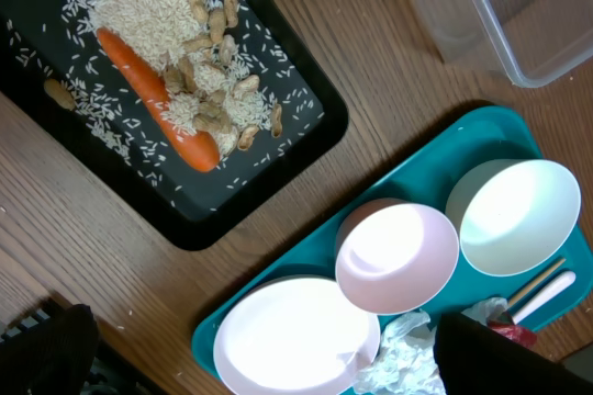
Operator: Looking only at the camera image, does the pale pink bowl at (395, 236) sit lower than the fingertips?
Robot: No
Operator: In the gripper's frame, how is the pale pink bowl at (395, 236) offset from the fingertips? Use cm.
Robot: Right by 13.2 cm, then down by 12.2 cm, then forward by 23.8 cm
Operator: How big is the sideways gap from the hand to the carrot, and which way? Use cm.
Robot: Left by 5.7 cm
